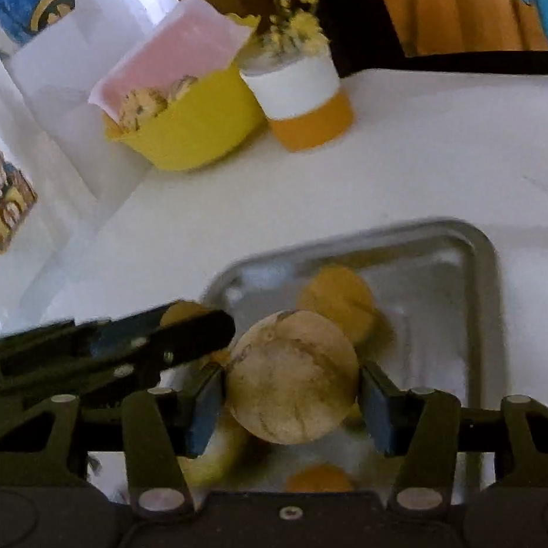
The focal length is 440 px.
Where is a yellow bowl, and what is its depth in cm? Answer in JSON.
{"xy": [199, 128], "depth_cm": 40.4}
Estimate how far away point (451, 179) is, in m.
0.309
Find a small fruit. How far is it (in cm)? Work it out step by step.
Position in the image: (337, 293)
Opposite edges: (311, 279), (375, 322)
Apparent size = √((375 - 311)² + (322 - 279)²) = 77 px
True size ≈ 4.2 cm
Depth = focal length · true size / apparent size = 440 · 4.2 / 77 = 24.0 cm
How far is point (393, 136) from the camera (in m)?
0.373
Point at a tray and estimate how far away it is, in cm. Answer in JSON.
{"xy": [431, 274], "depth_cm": 25.3}
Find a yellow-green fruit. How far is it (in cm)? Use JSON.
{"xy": [291, 377], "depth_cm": 12.6}
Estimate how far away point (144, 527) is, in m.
0.049
